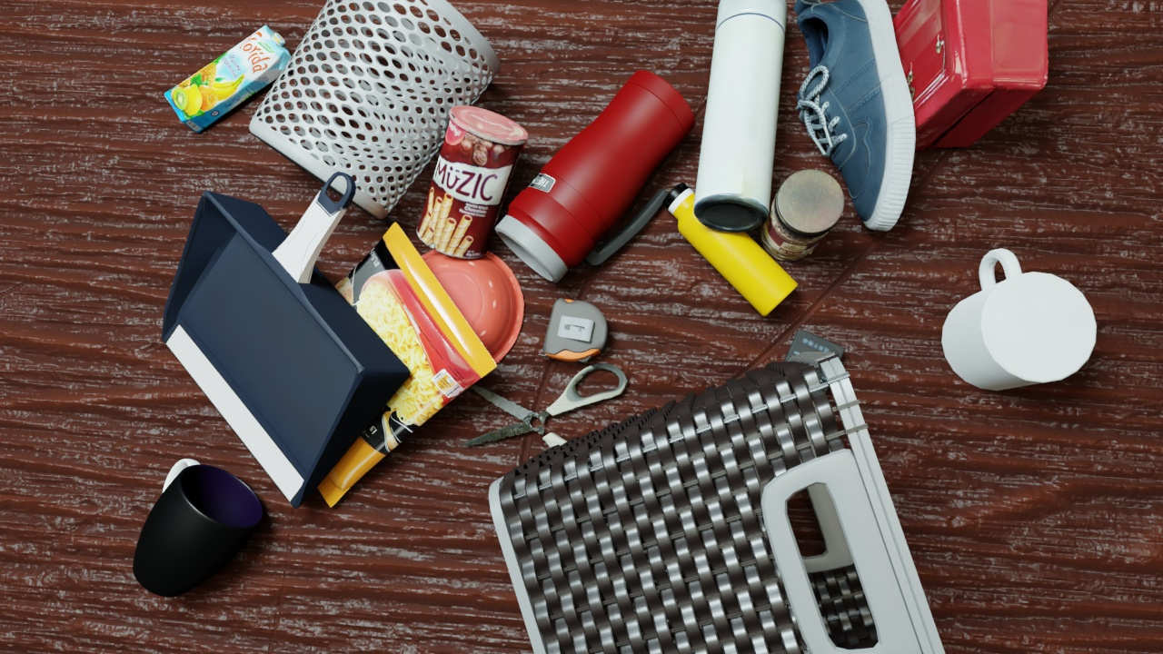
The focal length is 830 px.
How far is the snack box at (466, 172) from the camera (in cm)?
75.8
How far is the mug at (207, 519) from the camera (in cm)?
76.0
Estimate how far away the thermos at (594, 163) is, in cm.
77.8
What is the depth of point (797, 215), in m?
0.716
